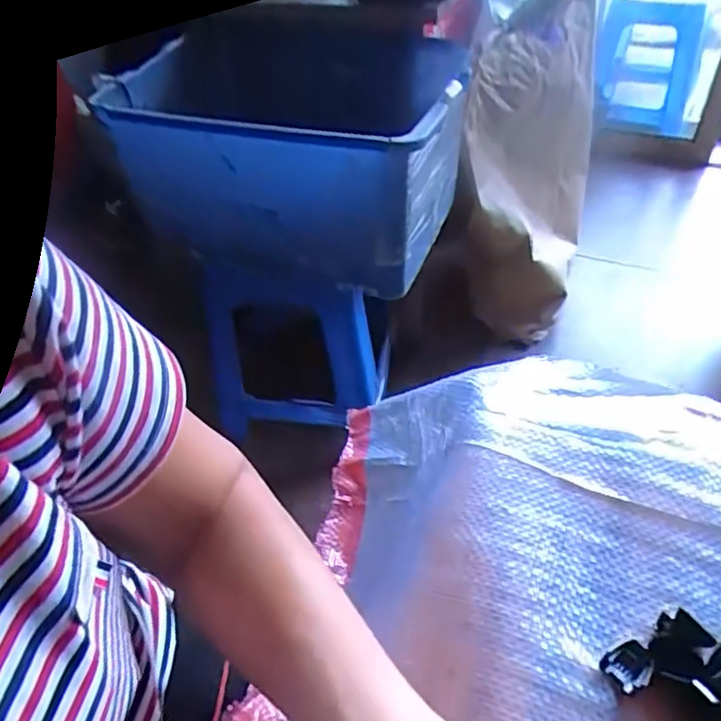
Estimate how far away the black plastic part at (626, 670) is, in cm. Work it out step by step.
Edge pixels: (610, 650), (647, 686)
Real size ≈ 2.4 cm
Apparent size = √((647 - 610)² + (686 - 650)²) = 52 px
Focal length ≈ 610 px
Distance = focal length · real size / apparent size = 610 · 2.4 / 52 = 28.2 cm
